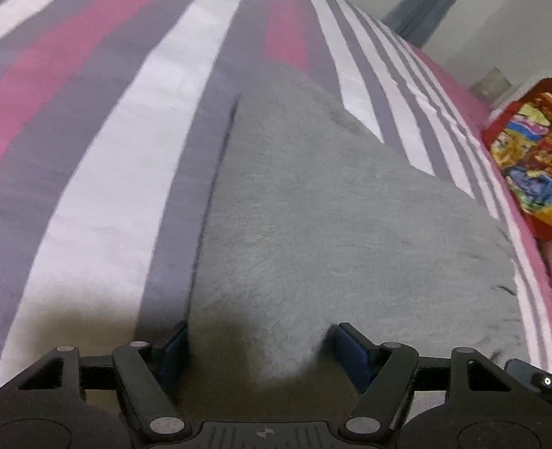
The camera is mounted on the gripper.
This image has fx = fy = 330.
[INFO] real distance pixel x=111, y=184 to pixel x=46, y=39: 15.8 centimetres
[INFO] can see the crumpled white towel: 0
[INFO] camera range to the bedsheet @ x=42, y=128: 14.5 centimetres
[INFO] shallower of pixel x=270, y=353 and pixel x=222, y=166: pixel x=270, y=353
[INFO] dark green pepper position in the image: not found
